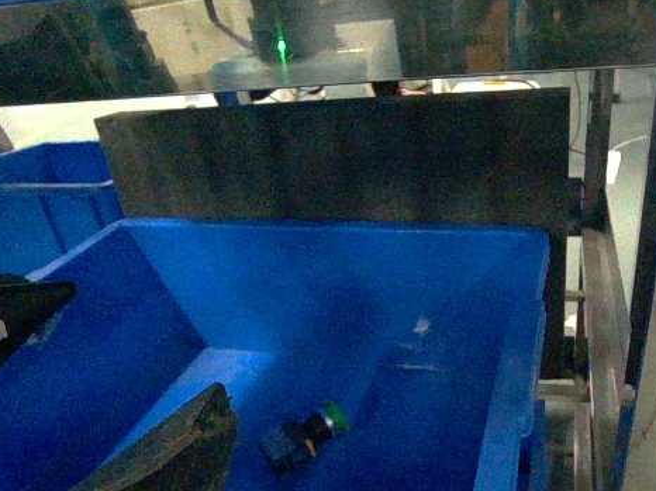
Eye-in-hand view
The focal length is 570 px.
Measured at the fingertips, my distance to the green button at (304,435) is 430 mm.
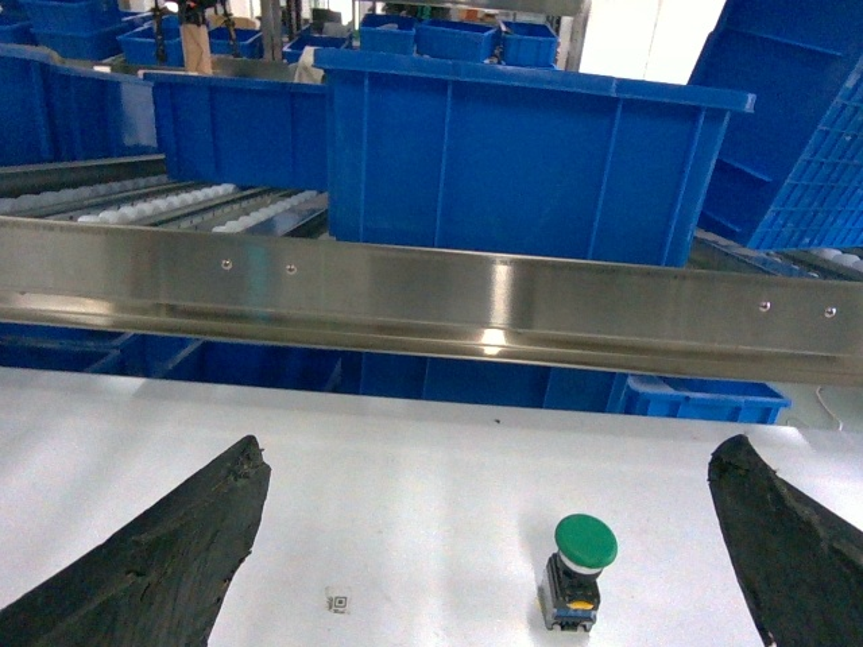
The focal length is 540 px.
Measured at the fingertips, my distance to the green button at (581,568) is 256 mm.
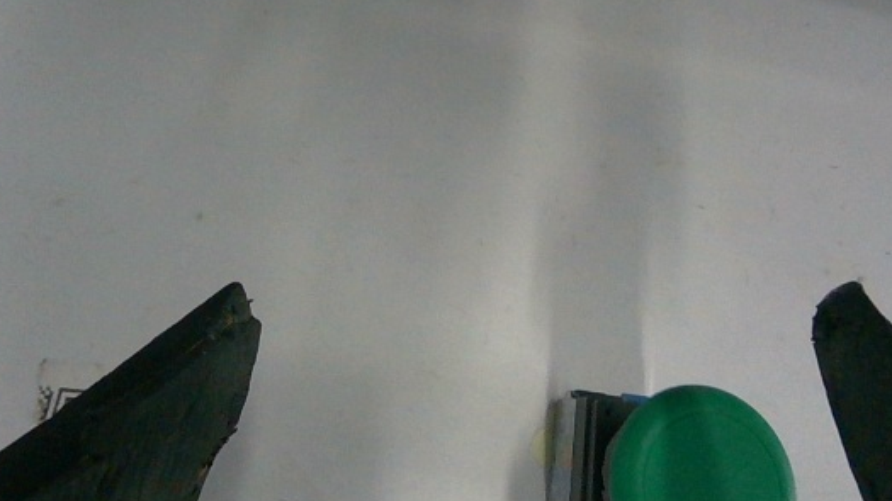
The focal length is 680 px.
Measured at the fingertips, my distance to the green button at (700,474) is 60 mm.
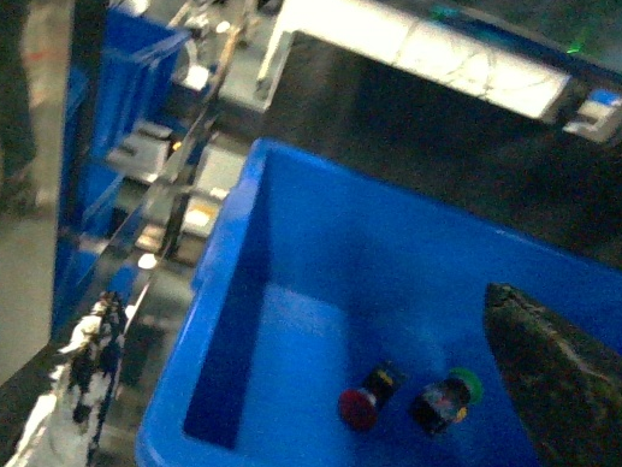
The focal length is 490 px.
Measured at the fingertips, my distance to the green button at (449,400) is 445 mm.
